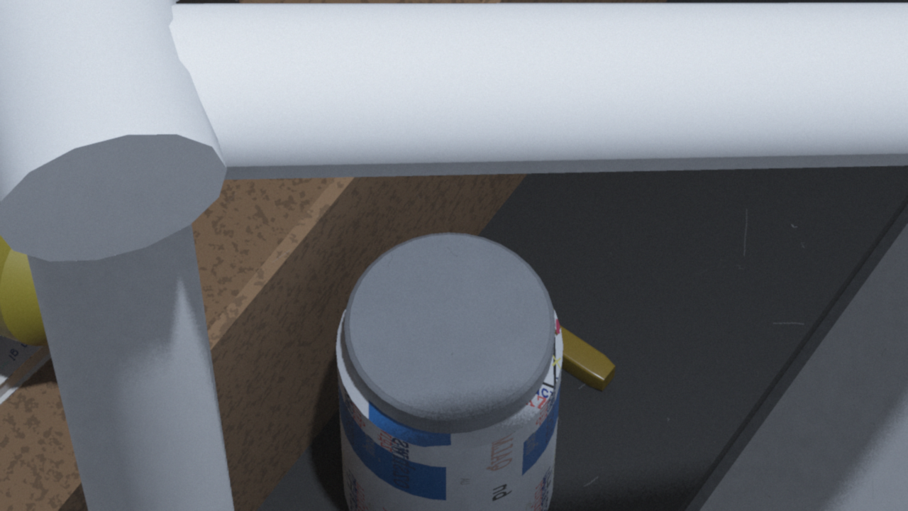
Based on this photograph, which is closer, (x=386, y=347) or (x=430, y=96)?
(x=430, y=96)

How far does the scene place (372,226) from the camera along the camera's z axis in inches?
53.04

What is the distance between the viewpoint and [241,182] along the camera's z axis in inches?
58.53

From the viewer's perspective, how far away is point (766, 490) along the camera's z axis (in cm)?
223.6

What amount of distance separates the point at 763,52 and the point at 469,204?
50.6 centimetres

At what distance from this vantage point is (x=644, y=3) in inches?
37.55

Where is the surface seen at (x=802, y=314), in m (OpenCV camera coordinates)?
(0.146, 0.024, 1.462)

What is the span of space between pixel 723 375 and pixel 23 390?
28.9cm

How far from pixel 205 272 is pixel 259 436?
0.393 ft

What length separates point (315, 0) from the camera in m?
1.530

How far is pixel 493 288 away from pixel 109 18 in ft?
1.471

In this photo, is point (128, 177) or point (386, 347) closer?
point (128, 177)

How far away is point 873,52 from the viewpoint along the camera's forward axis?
95.7 centimetres

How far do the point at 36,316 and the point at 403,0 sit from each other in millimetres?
257

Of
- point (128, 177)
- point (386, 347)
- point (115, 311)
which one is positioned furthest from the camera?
point (386, 347)

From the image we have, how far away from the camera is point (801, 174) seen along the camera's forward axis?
4.900 ft

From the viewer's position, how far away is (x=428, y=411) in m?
1.281

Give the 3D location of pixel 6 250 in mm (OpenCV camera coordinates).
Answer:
(-174, -2, 1360)

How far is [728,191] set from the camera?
148.9 cm

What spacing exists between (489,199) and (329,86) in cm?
56.9

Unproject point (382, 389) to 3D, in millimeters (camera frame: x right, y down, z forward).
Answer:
(-26, 49, 1285)

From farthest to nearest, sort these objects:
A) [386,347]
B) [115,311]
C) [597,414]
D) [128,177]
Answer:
[597,414] > [386,347] > [115,311] > [128,177]
